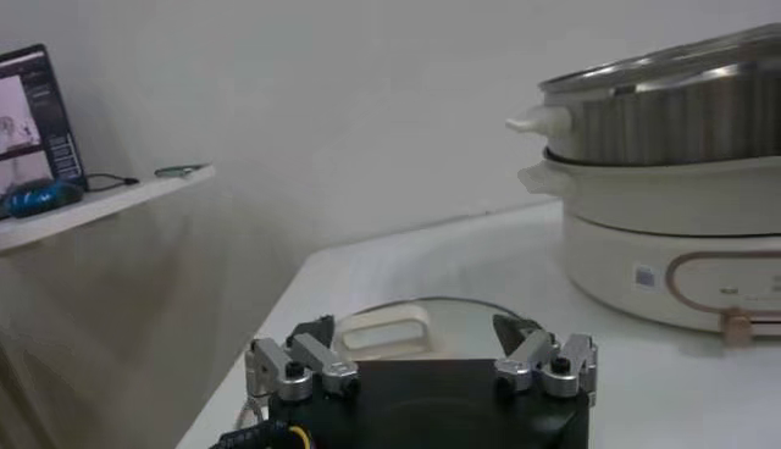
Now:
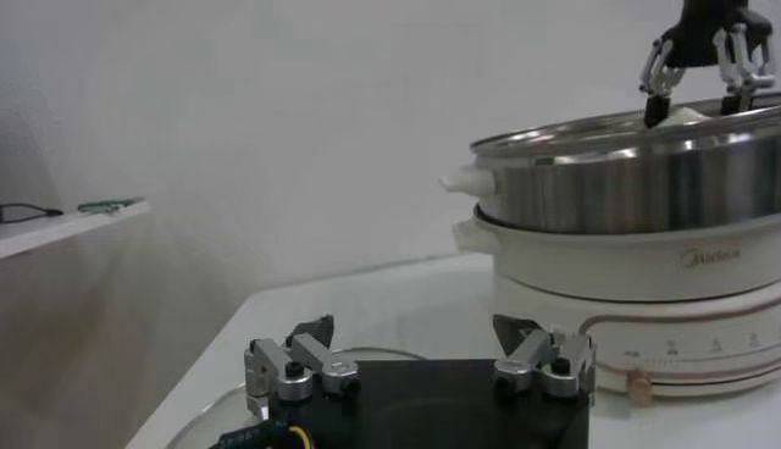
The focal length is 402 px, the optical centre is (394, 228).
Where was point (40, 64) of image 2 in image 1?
[110, 38]
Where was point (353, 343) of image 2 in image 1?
[418, 293]
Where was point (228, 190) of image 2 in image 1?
[286, 152]
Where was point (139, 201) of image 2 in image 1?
[207, 166]
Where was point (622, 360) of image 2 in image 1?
[717, 298]
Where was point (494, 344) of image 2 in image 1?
[564, 291]
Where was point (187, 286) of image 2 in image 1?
[252, 246]
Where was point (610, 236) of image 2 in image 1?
[706, 164]
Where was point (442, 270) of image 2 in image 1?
[501, 224]
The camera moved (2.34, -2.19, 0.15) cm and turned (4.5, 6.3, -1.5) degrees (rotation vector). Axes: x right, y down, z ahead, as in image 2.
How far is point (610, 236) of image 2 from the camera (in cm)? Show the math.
Same point in image 1: (706, 164)
Lens distortion: small
Corrected for the turn = (706, 164) rotated by (-4.5, -6.3, 1.5) degrees = (639, 206)
Disparity in y = 206 − 236 = -30 px
Pixels from centre = 206 − 228 = -22 px
Depth = (focal length × move down − pixels from centre × move ahead) ÷ disparity = (402 × (-2.19) − (-22) × 0.15) ÷ (-30) = (-880.38 − (-3.3)) ÷ (-30) = -877.08 ÷ (-30) = 29.2 cm
